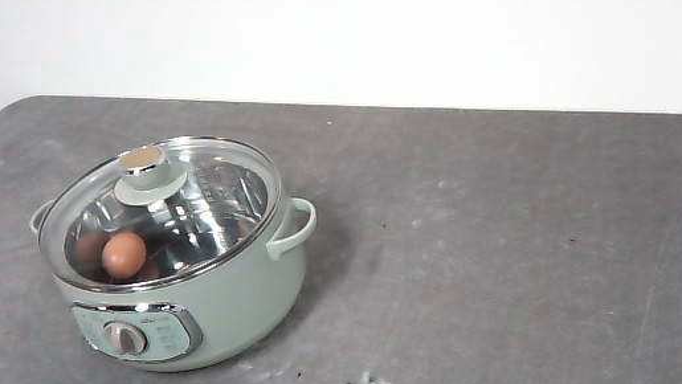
Prompt: If a list named the pot at (171, 246) as the bulky one and the brown egg at (125, 250) as the compact one, would the list contain an error?
a: no b: yes
Response: a

Prompt: For someone standing in front of the camera and facing it, is the knob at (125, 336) to their right or left?
a: left b: right
Response: b

Prompt: If each object's y is its pixel distance from the top edge of the image, which is nearer zero, the lid or the knob?
a: the knob b: the lid
Response: b

Prompt: Would tapping the knob from the right move it closer to the middle of the image?
a: yes b: no
Response: b

